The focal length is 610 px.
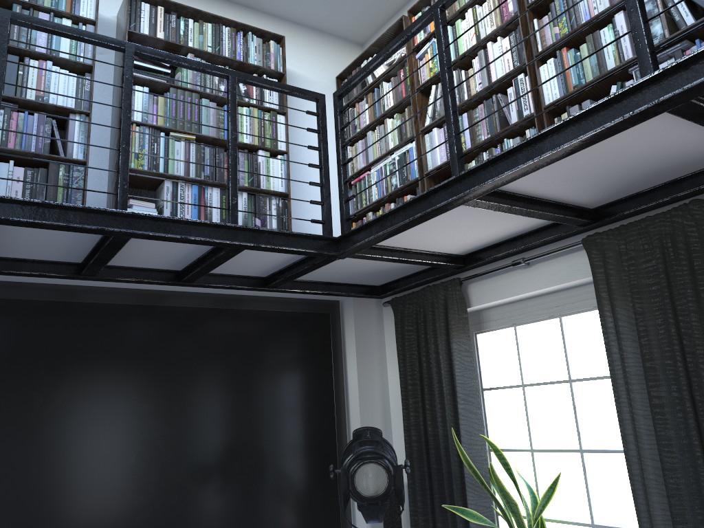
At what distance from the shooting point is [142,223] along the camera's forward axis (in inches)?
104

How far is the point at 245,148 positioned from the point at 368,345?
5.15 ft

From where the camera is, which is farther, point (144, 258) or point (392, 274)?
point (392, 274)

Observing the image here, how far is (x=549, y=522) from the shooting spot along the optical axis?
3171mm

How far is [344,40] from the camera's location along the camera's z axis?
4.86 meters

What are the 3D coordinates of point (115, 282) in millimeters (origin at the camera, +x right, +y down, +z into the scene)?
(-1317, 237, 3386)

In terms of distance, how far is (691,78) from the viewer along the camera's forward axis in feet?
5.52

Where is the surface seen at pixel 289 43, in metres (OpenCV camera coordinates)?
(-0.47, -1.46, 4.54)

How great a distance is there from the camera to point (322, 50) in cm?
471

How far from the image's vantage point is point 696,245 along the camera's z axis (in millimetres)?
2454

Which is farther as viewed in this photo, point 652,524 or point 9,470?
point 9,470

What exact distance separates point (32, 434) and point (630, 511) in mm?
2930

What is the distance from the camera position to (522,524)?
9.97ft

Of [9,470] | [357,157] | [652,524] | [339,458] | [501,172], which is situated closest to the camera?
[501,172]

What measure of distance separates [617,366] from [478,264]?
3.35 ft

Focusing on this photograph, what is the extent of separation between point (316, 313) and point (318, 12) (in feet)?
7.29

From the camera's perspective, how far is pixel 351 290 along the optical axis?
4.19m

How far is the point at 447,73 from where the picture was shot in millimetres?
2565

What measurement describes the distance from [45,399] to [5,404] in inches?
7.0

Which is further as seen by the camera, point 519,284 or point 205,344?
point 205,344

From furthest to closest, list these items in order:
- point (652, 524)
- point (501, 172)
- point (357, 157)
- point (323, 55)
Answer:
point (323, 55) → point (357, 157) → point (652, 524) → point (501, 172)

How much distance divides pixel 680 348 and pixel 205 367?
8.33 ft

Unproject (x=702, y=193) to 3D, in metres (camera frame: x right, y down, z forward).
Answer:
(1.46, -0.19, 2.53)
